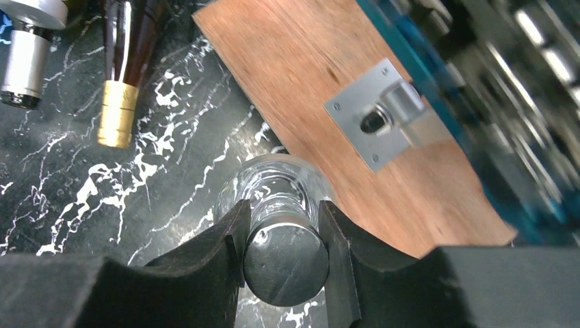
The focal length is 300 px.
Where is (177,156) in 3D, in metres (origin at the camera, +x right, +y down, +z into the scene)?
(-0.131, -0.013, 0.343)

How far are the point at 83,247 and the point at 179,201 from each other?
11.6 cm

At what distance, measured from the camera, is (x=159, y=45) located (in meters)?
0.35

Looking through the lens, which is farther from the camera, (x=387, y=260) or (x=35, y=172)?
(x=35, y=172)

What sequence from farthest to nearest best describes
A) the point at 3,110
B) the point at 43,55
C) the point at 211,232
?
1. the point at 3,110
2. the point at 43,55
3. the point at 211,232

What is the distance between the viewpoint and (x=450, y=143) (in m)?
0.36

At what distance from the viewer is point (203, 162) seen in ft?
1.13

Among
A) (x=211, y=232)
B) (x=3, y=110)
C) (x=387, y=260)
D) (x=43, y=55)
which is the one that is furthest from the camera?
(x=3, y=110)

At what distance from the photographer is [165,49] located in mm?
347

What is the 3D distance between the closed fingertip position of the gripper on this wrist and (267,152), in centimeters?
20.9

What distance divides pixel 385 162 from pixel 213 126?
0.21m

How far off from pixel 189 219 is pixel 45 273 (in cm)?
32.4

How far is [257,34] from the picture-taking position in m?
0.34

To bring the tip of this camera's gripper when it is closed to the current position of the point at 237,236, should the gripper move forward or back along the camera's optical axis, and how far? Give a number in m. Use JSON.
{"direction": "back", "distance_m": 0.049}

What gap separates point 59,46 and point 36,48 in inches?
2.59

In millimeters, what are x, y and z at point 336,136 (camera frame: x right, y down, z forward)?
(53, -36, 348)

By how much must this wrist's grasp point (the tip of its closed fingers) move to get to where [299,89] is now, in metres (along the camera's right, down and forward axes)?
(0.012, -0.109, 0.197)

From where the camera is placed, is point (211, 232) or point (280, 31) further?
point (280, 31)

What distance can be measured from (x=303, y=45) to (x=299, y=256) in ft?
0.99

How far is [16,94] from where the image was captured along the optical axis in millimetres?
273

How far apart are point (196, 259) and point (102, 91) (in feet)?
1.14

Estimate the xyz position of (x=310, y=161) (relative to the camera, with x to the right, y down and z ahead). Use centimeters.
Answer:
(2.3, -0.6, 34.3)

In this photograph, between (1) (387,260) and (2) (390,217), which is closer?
(1) (387,260)

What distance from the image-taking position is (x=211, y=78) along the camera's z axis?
35.1cm

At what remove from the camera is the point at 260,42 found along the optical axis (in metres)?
0.34

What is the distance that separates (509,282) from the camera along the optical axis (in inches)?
1.26

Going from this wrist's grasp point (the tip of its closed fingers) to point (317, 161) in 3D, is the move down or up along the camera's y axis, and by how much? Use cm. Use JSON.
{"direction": "up", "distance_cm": 2.5}
